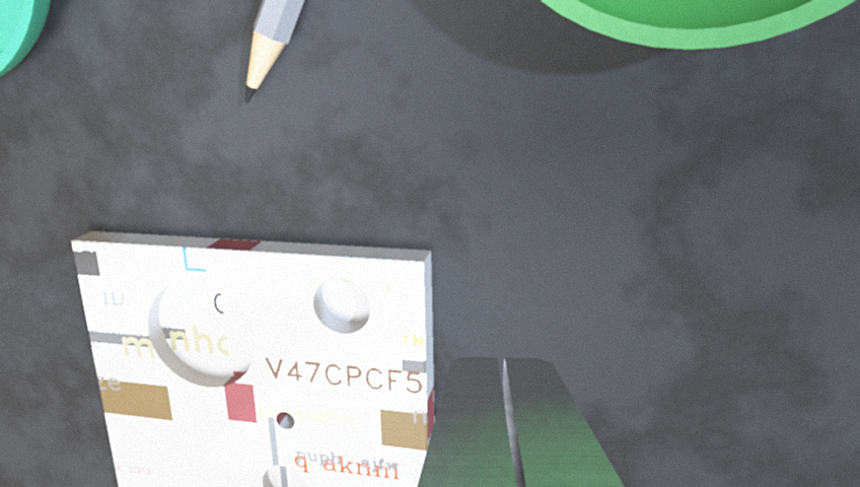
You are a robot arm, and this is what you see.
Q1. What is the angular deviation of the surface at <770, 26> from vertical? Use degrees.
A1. Roughly 90°

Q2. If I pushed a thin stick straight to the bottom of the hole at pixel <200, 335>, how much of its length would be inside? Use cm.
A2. Roughly 0.6 cm

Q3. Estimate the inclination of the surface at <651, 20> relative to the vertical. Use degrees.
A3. Roughly 19°

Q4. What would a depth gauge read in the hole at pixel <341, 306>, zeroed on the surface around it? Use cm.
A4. Roughly 0.7 cm

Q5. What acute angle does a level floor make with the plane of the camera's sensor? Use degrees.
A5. Roughly 23°

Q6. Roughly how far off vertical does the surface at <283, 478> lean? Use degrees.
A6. Roughly 90°

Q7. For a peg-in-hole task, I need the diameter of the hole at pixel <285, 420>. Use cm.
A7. Roughly 0.6 cm

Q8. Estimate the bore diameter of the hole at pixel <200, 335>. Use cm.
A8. Roughly 3.1 cm

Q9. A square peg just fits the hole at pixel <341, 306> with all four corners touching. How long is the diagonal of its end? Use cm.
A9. Roughly 1.5 cm

